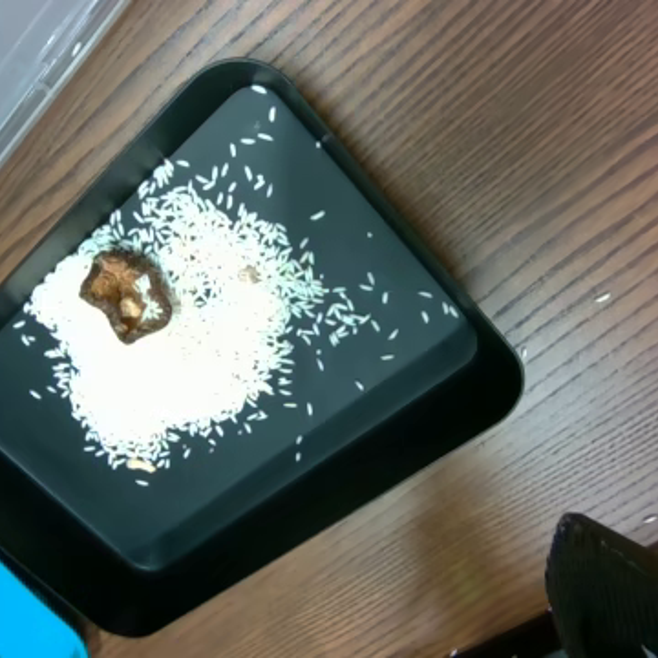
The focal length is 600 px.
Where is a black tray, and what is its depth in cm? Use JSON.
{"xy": [53, 505], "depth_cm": 34.9}
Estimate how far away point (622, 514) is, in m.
0.311
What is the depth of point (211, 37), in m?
0.246
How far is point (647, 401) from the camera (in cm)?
28.4
